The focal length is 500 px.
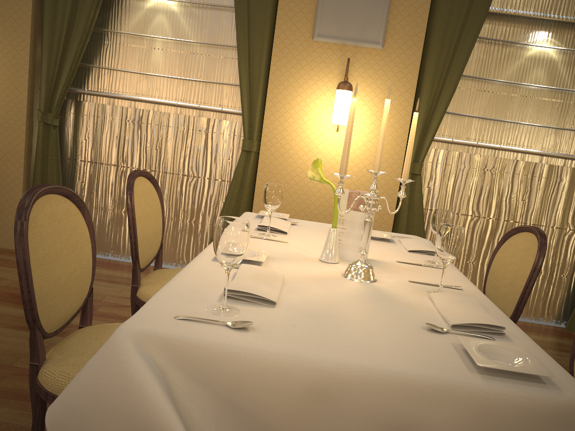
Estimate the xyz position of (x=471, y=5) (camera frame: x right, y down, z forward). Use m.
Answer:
(1.32, -1.50, 3.56)

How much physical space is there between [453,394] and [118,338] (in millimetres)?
692

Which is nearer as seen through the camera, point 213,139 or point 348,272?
point 348,272

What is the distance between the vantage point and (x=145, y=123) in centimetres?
400

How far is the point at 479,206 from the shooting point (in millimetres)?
3916

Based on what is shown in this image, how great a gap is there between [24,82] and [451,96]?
3.24 meters

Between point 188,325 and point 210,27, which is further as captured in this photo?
point 210,27

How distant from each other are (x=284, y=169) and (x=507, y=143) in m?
1.76

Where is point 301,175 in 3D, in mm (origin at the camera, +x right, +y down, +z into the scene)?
(105, -301, 3792)

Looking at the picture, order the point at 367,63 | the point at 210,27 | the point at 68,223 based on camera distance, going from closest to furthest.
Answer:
the point at 68,223 < the point at 367,63 < the point at 210,27

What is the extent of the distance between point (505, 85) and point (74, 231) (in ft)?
11.1

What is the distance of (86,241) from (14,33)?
291 centimetres

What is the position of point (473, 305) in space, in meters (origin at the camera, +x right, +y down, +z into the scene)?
(0.55, 0.27, 1.47)

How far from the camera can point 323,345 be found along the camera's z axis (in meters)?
1.09

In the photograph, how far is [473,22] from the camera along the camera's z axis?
3571mm

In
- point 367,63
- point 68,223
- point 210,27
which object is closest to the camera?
point 68,223

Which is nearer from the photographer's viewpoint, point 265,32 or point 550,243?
point 265,32

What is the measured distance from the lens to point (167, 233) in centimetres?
411

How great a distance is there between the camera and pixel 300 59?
3666 millimetres

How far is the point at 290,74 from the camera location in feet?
12.1

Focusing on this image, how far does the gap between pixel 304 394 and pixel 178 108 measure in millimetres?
3355

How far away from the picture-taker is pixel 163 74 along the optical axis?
13.1 feet

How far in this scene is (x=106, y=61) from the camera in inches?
157
